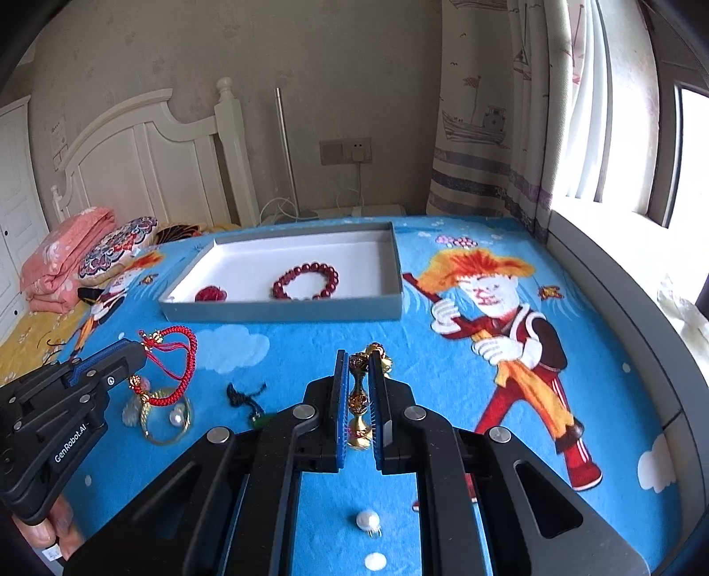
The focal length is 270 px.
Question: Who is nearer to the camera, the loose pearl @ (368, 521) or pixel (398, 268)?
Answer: loose pearl @ (368, 521)

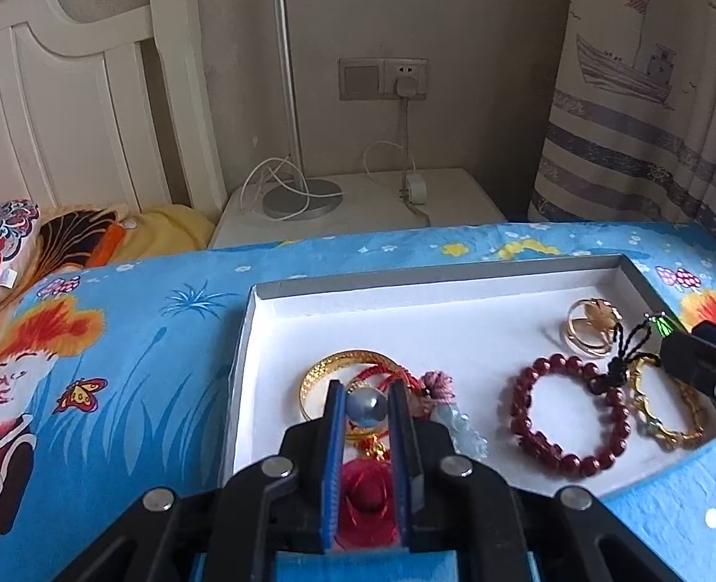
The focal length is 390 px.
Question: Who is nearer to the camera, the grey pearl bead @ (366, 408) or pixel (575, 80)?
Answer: grey pearl bead @ (366, 408)

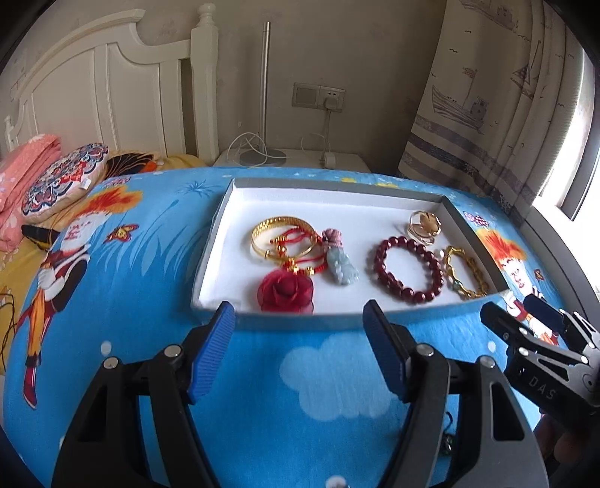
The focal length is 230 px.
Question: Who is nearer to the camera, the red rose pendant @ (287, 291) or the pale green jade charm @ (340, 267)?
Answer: red rose pendant

